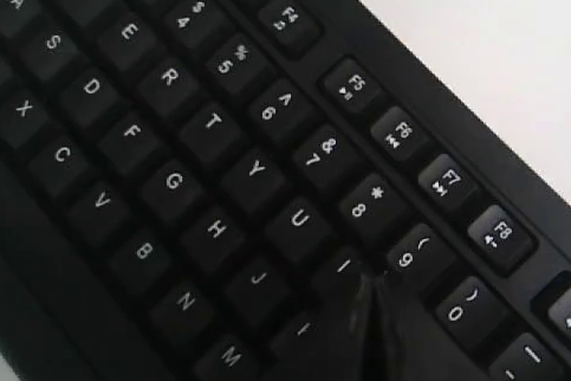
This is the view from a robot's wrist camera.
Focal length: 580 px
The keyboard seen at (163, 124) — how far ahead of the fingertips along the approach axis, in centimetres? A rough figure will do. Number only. 6
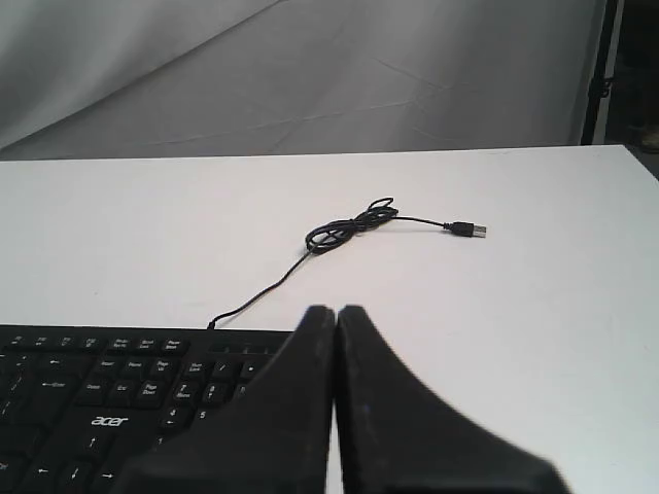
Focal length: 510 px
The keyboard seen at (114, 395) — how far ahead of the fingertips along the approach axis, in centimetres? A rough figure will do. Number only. 17
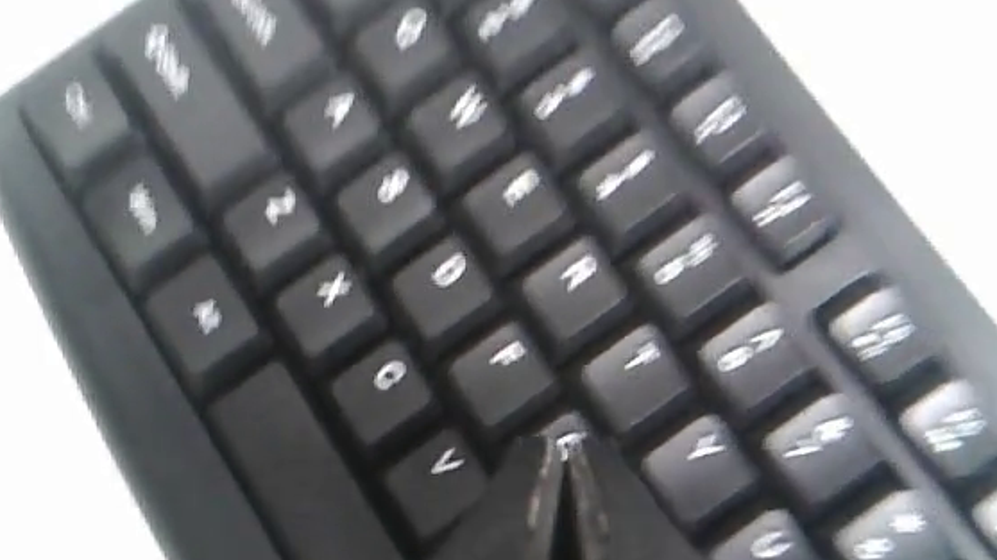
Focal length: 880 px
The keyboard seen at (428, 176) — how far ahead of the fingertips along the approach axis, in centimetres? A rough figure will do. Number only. 6
